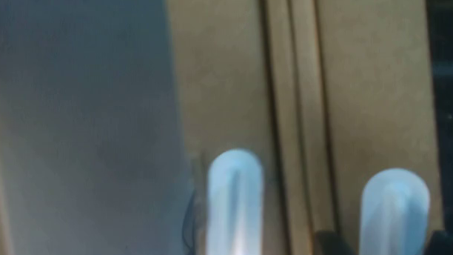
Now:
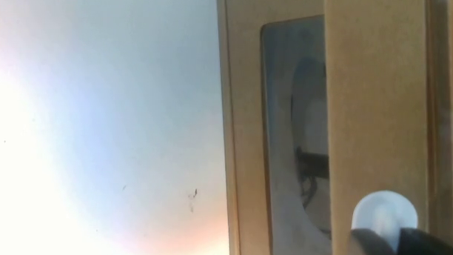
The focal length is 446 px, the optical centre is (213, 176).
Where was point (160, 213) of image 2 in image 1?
out of view
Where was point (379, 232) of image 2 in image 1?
moved
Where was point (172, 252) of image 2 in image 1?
out of view
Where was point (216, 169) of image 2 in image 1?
out of view
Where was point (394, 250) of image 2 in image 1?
on the gripper
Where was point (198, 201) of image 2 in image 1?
out of view
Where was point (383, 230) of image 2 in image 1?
moved
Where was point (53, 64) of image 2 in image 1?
out of view
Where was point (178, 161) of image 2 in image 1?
out of view
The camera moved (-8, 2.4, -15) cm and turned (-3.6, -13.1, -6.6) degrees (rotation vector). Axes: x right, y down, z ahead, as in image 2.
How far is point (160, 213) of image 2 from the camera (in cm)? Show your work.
Same point in image 1: out of view, so can't triangulate
Depth ≈ 26.8 cm
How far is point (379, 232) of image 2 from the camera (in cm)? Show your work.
Same point in image 1: it moved, so can't triangulate
Depth ≈ 11.4 cm
